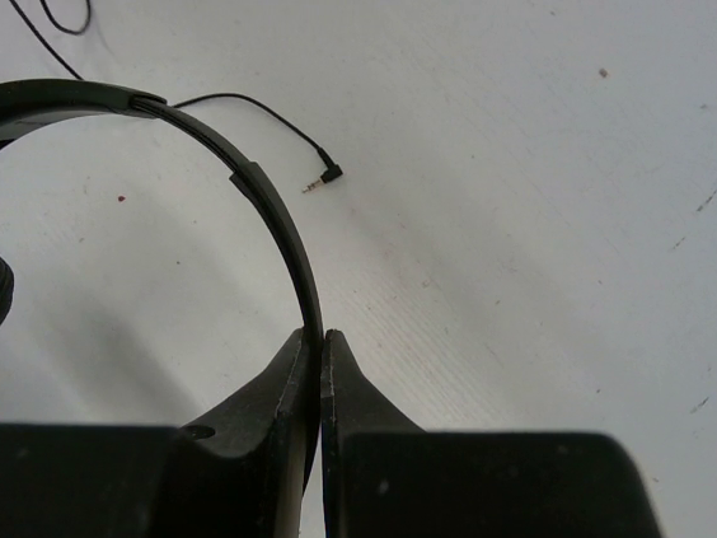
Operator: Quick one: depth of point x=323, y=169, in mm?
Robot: roughly 328 millimetres
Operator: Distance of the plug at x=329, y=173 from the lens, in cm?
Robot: roughly 32.4 centimetres
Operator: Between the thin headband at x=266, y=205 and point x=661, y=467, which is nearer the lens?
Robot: the thin headband at x=266, y=205
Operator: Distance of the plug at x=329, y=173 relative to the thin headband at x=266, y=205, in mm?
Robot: roughly 207 millimetres
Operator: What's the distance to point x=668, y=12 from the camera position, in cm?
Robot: roughly 36.9 centimetres
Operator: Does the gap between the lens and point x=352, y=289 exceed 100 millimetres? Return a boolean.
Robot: true
